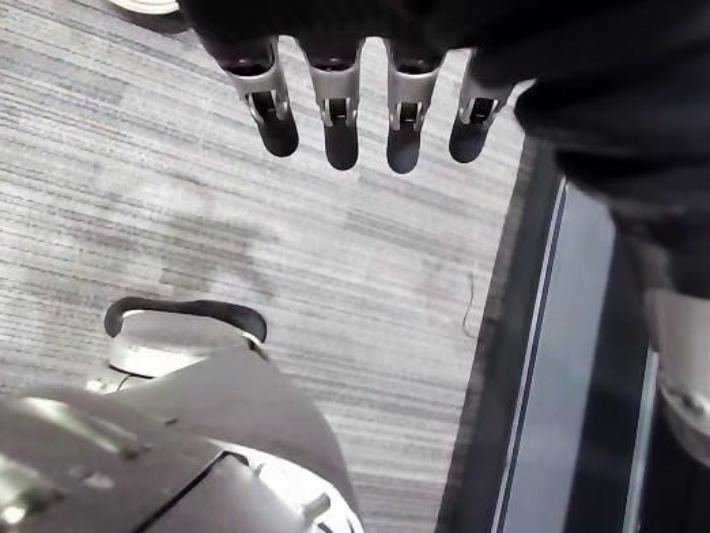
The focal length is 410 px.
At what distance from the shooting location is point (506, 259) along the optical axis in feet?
2.156

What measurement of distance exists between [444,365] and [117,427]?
547 mm

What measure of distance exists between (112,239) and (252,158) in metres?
0.202

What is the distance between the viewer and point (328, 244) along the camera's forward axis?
1.975 feet

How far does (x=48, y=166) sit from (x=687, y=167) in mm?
640

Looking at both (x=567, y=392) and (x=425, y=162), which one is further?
(x=425, y=162)

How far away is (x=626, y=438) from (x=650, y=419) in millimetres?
51

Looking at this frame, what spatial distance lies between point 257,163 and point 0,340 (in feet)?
1.205

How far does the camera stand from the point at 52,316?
533 millimetres

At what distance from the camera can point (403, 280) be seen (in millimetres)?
624

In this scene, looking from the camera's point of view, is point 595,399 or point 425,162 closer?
point 595,399

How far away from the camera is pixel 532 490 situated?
507 mm

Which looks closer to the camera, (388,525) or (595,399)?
(595,399)

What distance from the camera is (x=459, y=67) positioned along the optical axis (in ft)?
2.132

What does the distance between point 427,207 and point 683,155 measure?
58.8 cm

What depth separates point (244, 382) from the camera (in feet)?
0.792

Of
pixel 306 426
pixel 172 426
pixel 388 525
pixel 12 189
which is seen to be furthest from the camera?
pixel 388 525

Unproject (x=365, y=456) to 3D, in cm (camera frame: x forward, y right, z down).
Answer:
(60.7, 1.6, 27.5)

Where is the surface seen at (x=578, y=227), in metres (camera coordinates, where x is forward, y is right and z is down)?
(0.551, 0.311, -0.054)

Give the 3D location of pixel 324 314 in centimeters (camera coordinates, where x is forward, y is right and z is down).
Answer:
(59.9, -4.2, 6.9)

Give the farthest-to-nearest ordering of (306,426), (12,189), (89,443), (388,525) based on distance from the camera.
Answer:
(388,525), (12,189), (306,426), (89,443)

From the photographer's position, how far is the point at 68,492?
11.0 cm

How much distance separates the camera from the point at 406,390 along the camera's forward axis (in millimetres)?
621
